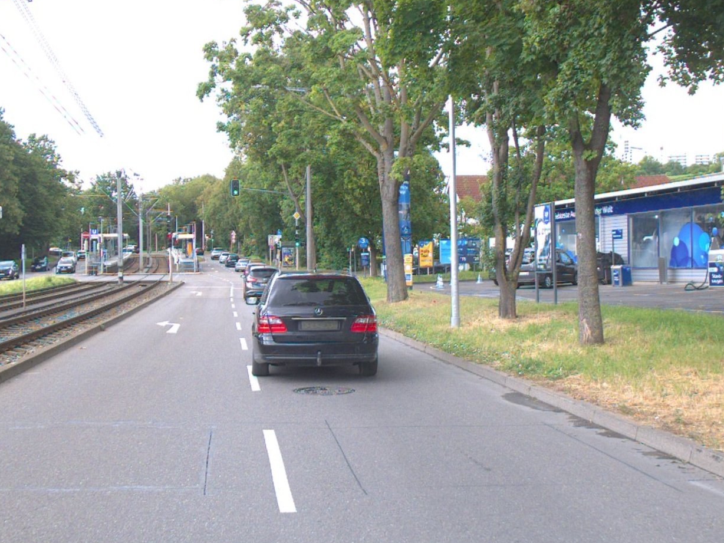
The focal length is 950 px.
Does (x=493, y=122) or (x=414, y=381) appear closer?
(x=414, y=381)

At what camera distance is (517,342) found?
15455 mm

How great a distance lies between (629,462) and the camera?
7.76 meters

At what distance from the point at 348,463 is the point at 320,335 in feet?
15.9

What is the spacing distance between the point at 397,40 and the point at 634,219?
33306 mm

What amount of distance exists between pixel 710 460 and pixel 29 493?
5.10 m

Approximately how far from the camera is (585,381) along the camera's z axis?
37.2ft

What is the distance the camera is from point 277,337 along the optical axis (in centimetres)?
1236

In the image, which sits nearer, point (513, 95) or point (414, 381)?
point (414, 381)

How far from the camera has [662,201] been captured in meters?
42.6

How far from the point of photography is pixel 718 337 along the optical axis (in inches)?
509

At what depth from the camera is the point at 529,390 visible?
466 inches

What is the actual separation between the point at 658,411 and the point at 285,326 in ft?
16.6

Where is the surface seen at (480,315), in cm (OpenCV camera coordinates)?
(271, 96, 2201)

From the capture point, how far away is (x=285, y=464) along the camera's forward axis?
7469mm

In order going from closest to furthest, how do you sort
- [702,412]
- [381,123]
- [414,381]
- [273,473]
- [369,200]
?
[273,473] < [702,412] < [414,381] < [381,123] < [369,200]

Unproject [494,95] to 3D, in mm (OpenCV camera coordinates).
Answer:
(2654, -3369, 19254)

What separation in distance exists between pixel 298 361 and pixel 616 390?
4.05 metres

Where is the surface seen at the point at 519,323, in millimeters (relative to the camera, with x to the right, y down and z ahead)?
(3092, 984, 18811)

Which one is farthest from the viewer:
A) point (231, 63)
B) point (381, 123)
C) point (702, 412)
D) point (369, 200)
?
point (369, 200)

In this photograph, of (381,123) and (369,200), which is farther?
(369,200)

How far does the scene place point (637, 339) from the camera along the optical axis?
13.8 meters

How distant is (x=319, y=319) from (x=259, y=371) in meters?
1.31
